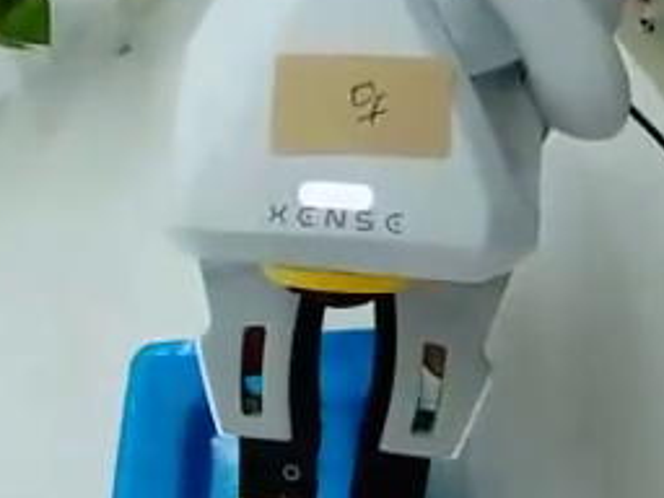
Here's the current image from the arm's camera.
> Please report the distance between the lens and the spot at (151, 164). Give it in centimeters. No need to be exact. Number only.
39
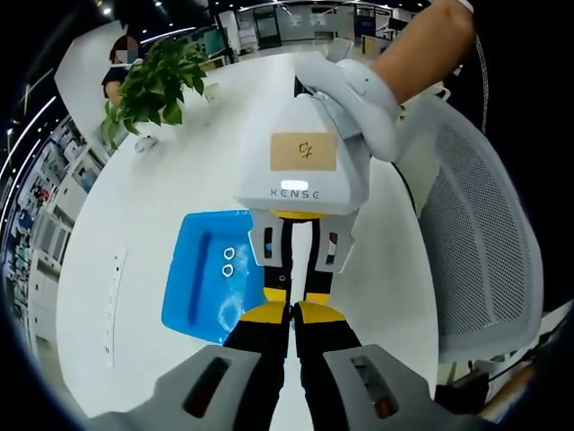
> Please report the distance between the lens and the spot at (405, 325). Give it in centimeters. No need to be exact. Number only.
18
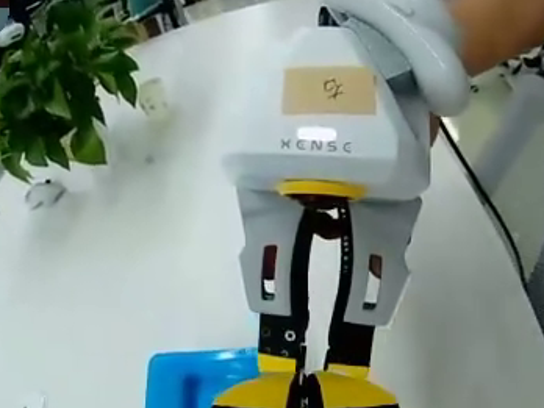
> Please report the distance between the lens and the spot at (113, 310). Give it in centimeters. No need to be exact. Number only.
37
